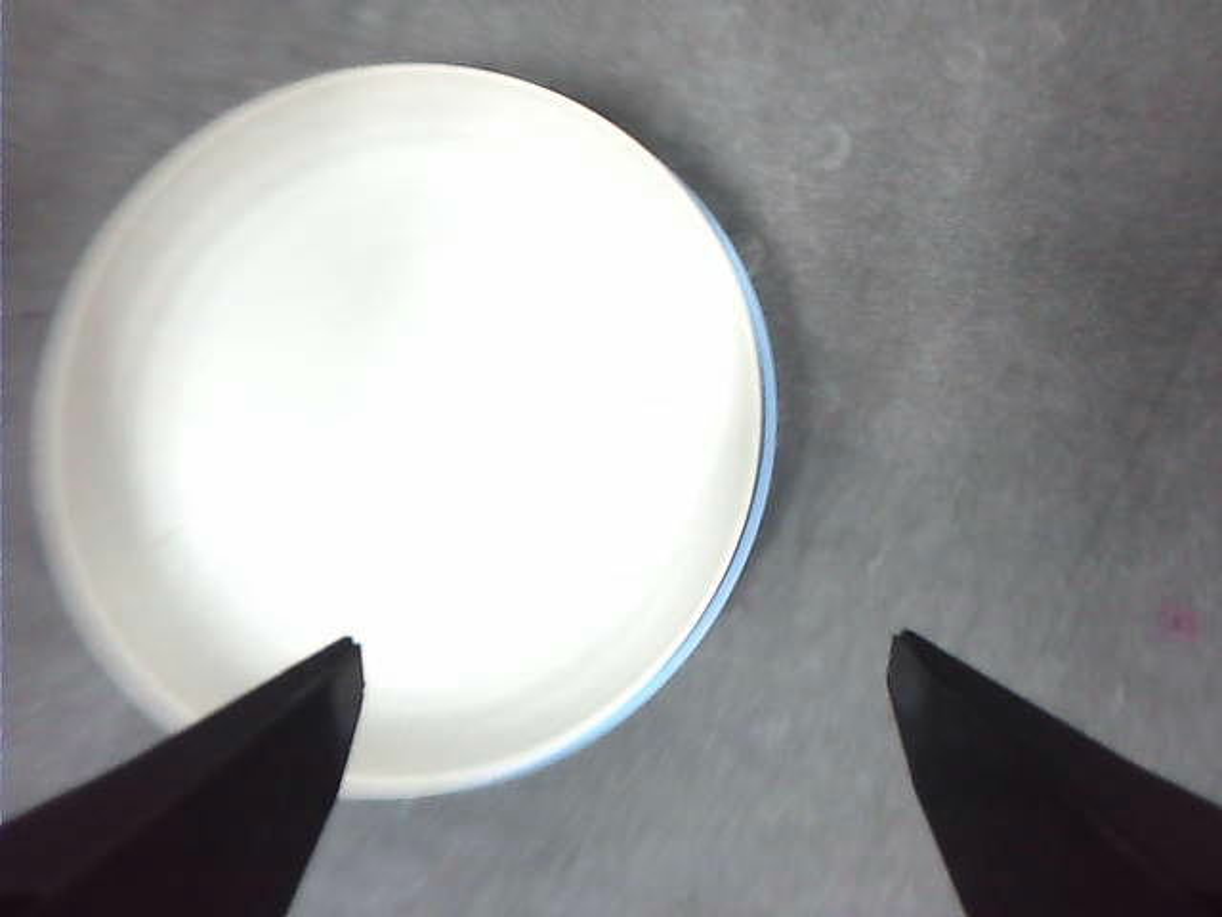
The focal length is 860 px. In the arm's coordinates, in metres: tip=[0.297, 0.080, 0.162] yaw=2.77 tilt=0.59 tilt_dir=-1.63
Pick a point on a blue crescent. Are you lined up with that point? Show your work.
Blue crescent: pixel (768, 428)
Where the gripper would land: (718, 642)
Error right in the picture ~ 0.017 m
Error up in the picture ~ 0.059 m
Picture right, in the arm's axes = (cos(yaw), sin(yaw)) = (cos(2.77), sin(2.77)) = (-0.932, 0.363)
Picture up, in the arm's axes = (-sin(yaw), cos(yaw)) = (-0.363, -0.932)
Move = error right * picture right + error up * picture up = 0.017 * (-0.932, 0.363) + 0.059 * (-0.363, -0.932) = (-0.037, -0.049) m
New position = tip + move = (0.297, 0.080) + (-0.037, -0.049) = (0.260, 0.031) m
Distance to move = sqrt((-0.037)**2 + (-0.049)**2) = 0.061 m
Lined up (within 0.02 m)? 0.061 >= 0.02, so no
